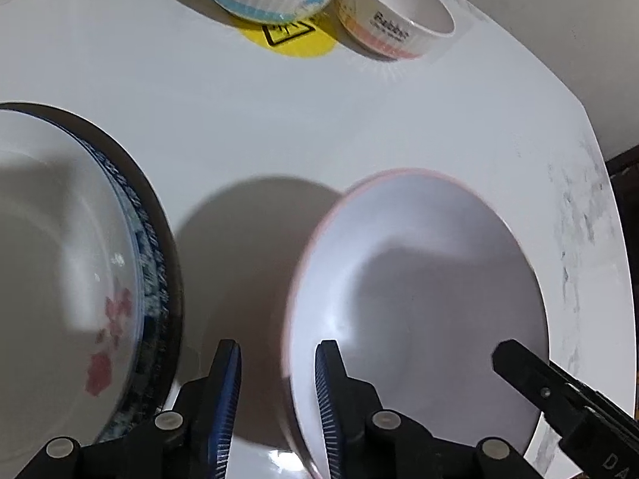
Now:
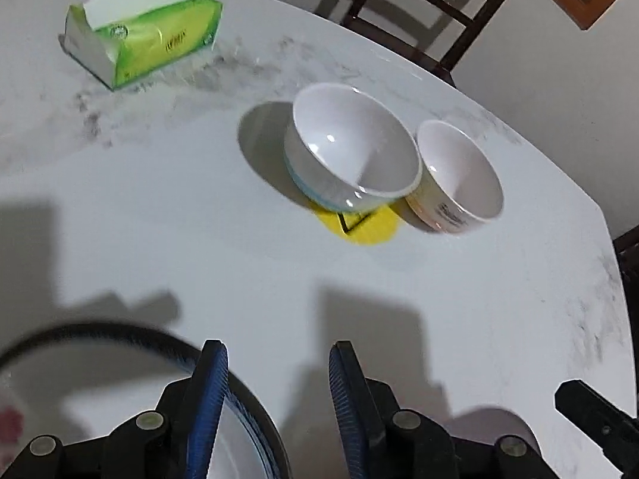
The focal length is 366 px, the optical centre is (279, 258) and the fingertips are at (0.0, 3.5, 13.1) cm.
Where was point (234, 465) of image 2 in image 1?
[109, 256]
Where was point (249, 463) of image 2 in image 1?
[122, 253]
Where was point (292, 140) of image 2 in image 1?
out of view
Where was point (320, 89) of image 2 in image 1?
out of view
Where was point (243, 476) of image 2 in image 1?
[113, 266]
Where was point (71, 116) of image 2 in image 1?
out of view
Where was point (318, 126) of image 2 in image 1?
out of view
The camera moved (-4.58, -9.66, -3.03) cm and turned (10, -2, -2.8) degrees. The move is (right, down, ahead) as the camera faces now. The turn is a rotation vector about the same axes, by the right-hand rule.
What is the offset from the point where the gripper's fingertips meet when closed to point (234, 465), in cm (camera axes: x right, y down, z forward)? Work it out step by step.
Same point in image 1: (109, 256)
Lens distortion: too large to triangulate
Depth: about 18.1 cm
Right of the camera: about -2.6 cm
Down from the camera: about 11.6 cm
Offset = (right, down, depth) - fingertips = (-2.6, 11.6, 18.1) - (0.0, 3.5, 13.1) = (-2.6, 8.1, 5.0) cm
Would the fingertips close on that exact spot? no
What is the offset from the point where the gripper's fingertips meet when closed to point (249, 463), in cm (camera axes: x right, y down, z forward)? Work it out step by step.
Same point in image 1: (122, 253)
Lens distortion: too large to triangulate
Depth: about 17.7 cm
Right of the camera: about -1.6 cm
Down from the camera: about 11.2 cm
Offset = (right, down, depth) - fingertips = (-1.6, 11.2, 17.7) - (0.0, 3.5, 13.1) = (-1.6, 7.7, 4.6) cm
Would the fingertips close on that exact spot? no
